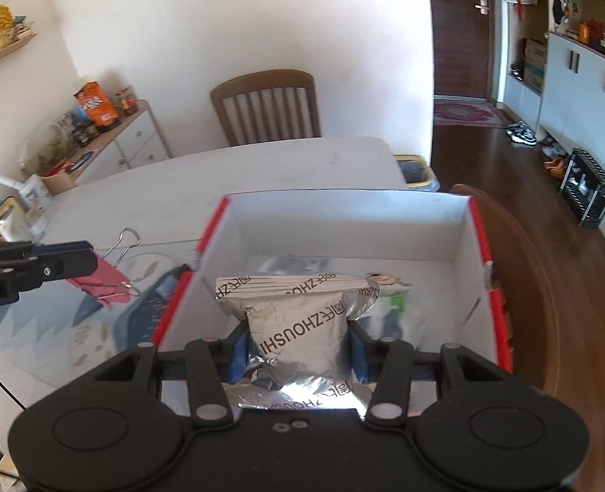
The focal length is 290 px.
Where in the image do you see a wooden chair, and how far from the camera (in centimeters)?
[266,105], 116.2 centimeters

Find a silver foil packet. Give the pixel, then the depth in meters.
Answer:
[303,327], 0.124 meters

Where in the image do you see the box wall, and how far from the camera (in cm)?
(216, 236), 31.8 cm

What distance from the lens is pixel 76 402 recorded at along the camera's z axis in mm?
45

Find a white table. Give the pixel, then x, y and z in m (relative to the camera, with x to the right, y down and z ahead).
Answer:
(147, 192), at (-0.357, -0.127, 0.614)

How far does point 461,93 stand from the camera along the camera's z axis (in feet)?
7.816

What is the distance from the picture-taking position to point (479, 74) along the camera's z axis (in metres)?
2.197

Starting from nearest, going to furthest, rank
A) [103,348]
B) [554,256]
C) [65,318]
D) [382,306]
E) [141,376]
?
[141,376] < [382,306] < [103,348] < [65,318] < [554,256]

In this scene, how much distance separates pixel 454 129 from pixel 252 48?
69.62 inches

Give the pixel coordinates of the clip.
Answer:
(103, 281)

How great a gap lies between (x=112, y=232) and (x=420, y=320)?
1.960 ft

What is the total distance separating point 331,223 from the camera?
0.342 meters

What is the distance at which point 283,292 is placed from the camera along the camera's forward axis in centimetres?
13.2

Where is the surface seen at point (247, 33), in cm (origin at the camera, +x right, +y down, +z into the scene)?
(-21.5, -85.3, 95.0)

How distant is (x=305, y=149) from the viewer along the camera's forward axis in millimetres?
591

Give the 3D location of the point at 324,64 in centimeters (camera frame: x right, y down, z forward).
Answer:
(9.2, -73.7, 104.0)

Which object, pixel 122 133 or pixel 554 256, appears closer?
pixel 122 133

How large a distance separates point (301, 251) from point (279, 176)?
0.210 m

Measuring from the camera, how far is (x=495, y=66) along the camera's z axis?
200.4 cm

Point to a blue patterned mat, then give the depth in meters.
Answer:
(120, 320), 0.379 meters

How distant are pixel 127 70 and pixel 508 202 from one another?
2.159 m

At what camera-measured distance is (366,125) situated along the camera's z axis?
1.226m
